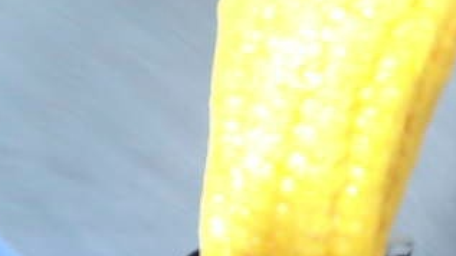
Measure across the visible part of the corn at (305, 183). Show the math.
Real size ≈ 3.1 cm
Opposite edges: (204, 174), (403, 192)
Apparent size = √((403 - 204)² + (192 - 174)²) = 200 px
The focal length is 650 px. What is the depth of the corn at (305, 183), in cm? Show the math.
Distance from the camera = focal length × real size / apparent size = 650 × 3.1 / 200 = 10.1 cm
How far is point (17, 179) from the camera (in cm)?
30.9
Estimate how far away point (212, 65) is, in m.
0.299
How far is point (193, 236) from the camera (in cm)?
29.5
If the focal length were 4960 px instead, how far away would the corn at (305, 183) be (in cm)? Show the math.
Distance from the camera = focal length × real size / apparent size = 4960 × 3.1 / 200 = 76.9 cm
